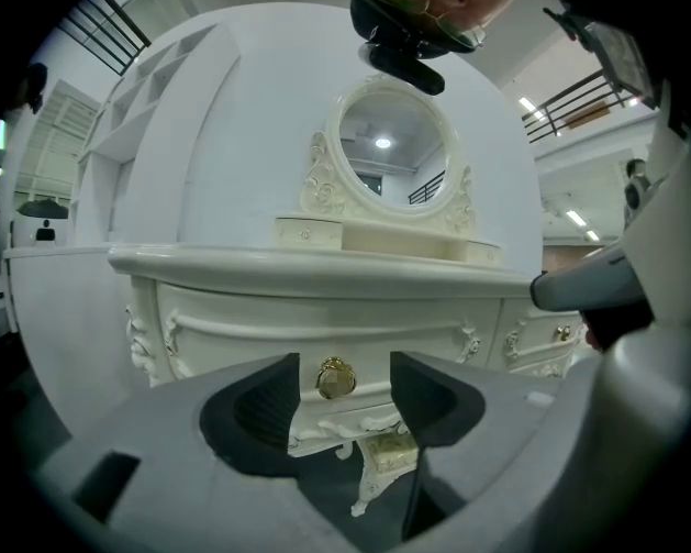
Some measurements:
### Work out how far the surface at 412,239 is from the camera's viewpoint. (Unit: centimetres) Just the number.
46.1

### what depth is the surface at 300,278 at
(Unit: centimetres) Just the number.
10.7

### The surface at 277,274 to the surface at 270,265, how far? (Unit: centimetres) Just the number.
0.7

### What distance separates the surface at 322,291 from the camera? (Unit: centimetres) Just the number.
11.4

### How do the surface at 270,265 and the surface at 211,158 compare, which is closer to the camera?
surface at 270,265

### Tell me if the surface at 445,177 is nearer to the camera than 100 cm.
yes

